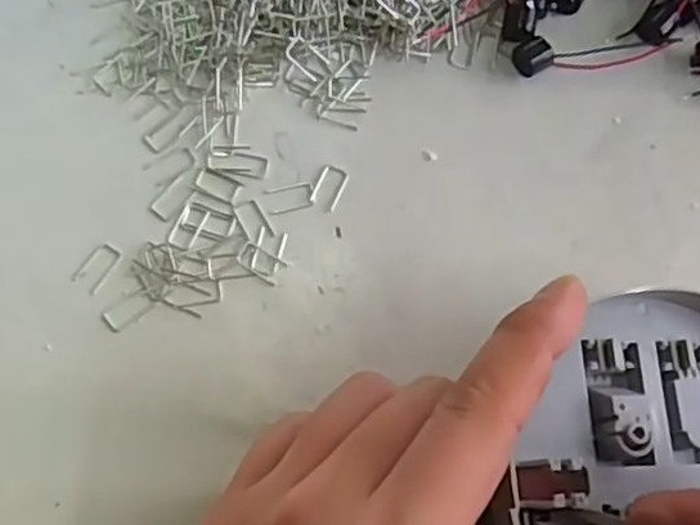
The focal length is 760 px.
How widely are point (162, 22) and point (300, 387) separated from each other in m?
0.14

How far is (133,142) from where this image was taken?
25.8cm

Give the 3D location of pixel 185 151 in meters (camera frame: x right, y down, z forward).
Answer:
(-0.055, -0.038, 0.258)

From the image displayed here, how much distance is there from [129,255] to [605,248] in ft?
0.51

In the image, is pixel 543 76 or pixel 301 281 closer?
pixel 301 281

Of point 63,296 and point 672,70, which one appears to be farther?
point 672,70

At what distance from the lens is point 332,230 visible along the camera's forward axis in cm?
25.1

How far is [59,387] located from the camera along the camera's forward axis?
0.23 metres

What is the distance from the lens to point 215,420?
0.768 feet

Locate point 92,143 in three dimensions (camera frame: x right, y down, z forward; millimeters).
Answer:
(-87, -40, 257)

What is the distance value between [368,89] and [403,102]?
13 mm

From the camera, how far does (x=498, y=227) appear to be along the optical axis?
25.3 centimetres

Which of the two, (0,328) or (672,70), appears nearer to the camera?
(0,328)

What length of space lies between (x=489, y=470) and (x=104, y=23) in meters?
0.20

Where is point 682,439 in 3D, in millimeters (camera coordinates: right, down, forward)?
(94, 50, 216)

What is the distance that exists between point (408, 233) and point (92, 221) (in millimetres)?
104

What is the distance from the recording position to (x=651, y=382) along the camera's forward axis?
0.720ft

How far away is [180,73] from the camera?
26.3cm

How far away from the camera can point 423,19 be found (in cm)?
26.4

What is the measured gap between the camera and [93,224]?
25.0 cm

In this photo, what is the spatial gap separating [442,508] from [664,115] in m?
0.17
